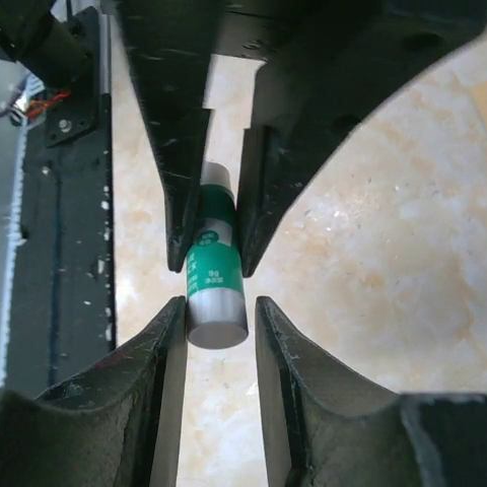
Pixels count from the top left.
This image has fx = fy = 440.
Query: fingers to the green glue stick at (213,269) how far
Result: 15 millimetres.
